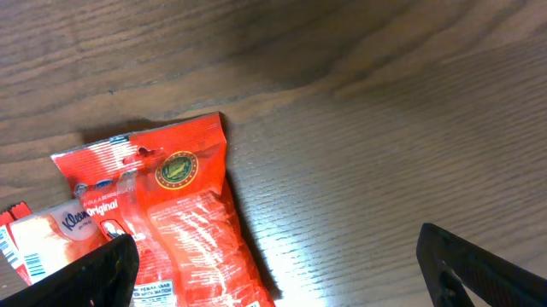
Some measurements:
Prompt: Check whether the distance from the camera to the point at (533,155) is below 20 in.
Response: yes

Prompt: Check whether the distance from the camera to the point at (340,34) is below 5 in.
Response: no

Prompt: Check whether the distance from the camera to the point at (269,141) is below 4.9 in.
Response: no

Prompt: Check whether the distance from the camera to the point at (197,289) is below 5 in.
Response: no

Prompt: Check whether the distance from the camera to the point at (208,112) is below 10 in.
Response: yes

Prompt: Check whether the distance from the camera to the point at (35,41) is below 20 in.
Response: yes

